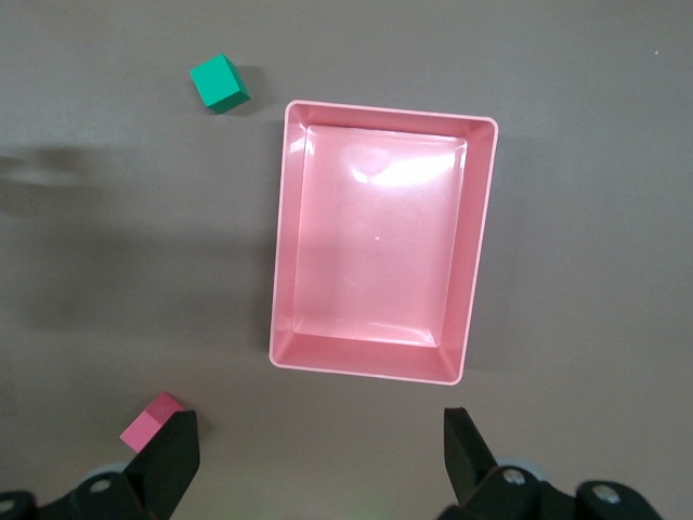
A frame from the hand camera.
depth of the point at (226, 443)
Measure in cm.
65.7 centimeters.
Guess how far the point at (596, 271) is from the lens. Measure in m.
Roughly 0.584 meters from the viewpoint.
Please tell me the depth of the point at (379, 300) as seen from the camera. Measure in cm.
60.6 centimeters from the camera.
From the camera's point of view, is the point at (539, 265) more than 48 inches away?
No.
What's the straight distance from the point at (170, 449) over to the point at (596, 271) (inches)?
About 24.0 inches apart.
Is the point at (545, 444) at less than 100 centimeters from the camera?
Yes.
